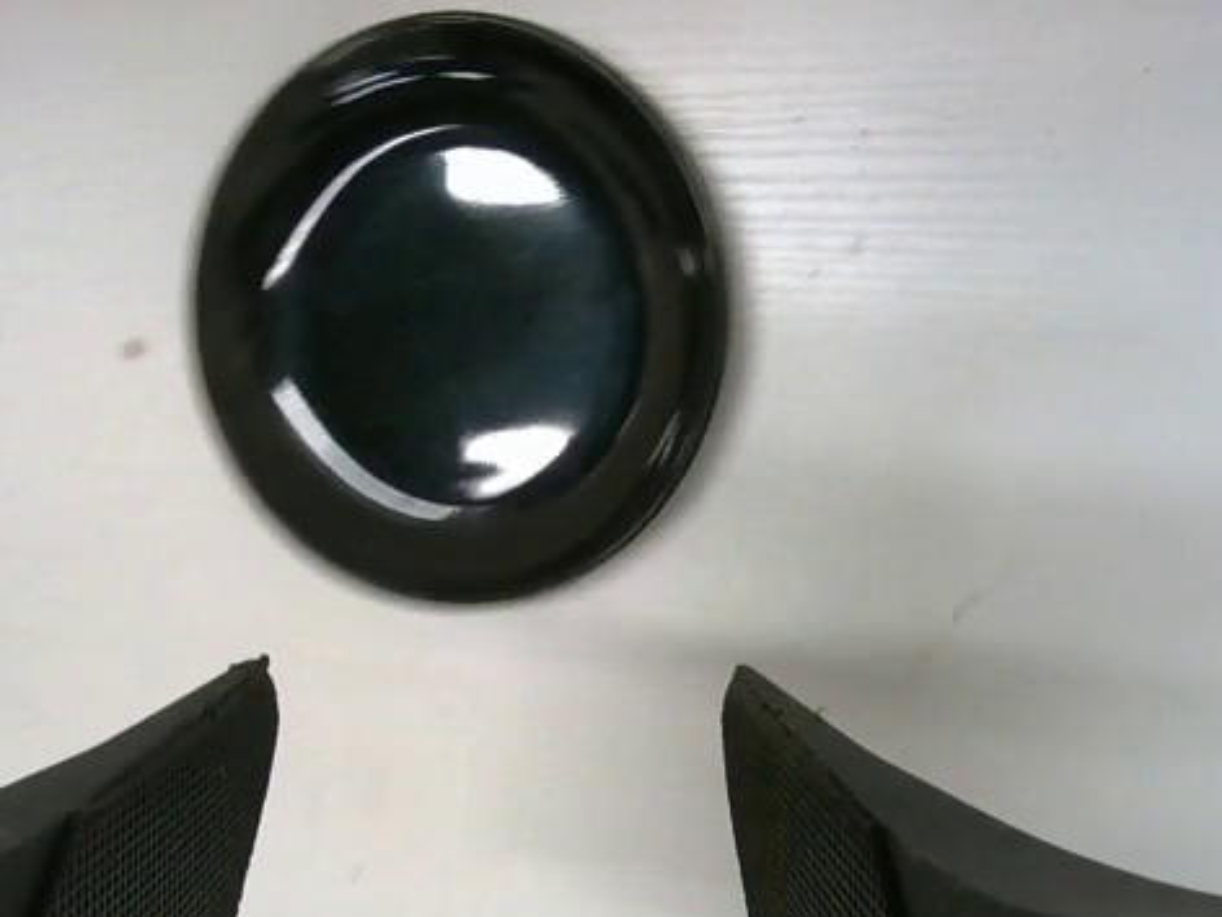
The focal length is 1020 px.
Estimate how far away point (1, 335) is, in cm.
32.6
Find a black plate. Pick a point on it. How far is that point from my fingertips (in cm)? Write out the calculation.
Where the fingertips would meet: at (496, 688), depth: about 14.9 cm
Black plate: at (462, 306), depth: about 27.1 cm
Ahead = object depth - fingertip depth = 27.1 - 14.9 = 12.2 cm
Right of the fingertips: about -1.4 cm
Down from the fingertips: about -8.8 cm
Total distance = sqrt(ahead^2 + right^2 + down^2) = sqrt(12.2^2 + (-1.4)^2 + (-8.8)^2) = 15.1 cm
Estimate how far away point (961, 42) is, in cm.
22.7
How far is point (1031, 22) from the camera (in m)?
0.222
